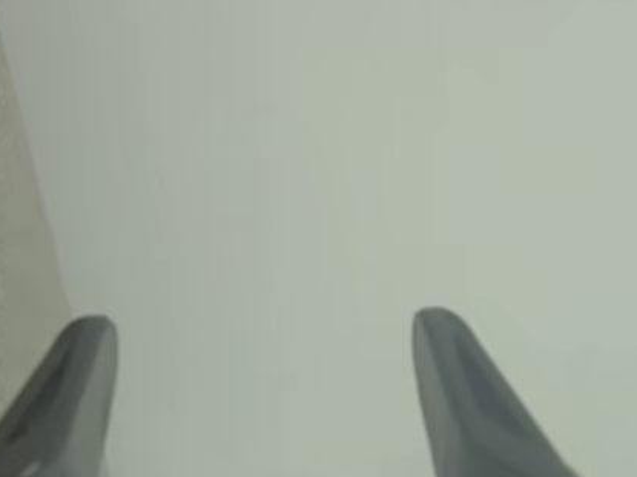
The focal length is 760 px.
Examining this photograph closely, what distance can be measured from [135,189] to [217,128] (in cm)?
9.0

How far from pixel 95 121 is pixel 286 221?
17.7cm

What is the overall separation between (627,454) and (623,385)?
10.5cm

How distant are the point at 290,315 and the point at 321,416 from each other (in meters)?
0.136

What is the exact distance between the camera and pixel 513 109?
61.5cm

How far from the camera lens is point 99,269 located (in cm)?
67.2

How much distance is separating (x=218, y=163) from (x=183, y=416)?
29.2 centimetres

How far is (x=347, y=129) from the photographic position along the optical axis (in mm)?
614

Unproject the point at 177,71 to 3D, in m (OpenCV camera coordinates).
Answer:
(-0.110, -0.129, 0.583)

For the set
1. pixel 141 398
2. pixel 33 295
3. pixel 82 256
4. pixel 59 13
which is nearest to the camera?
pixel 33 295

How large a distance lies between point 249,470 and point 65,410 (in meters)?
0.766

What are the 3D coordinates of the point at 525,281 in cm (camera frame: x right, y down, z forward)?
(19.1, 4.0, 70.0)

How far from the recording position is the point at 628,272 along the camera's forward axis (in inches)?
27.68

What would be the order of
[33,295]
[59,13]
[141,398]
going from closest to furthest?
[33,295] → [59,13] → [141,398]

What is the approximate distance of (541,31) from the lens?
0.583m

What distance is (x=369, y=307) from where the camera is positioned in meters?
0.707

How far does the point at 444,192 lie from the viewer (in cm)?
64.9

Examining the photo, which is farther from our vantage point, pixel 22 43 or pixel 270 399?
pixel 270 399

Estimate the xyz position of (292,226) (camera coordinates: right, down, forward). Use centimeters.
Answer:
(-2.4, -1.0, 65.7)

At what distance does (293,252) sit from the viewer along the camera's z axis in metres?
0.670

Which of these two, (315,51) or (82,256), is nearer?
(315,51)

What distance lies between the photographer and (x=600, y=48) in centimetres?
59.3
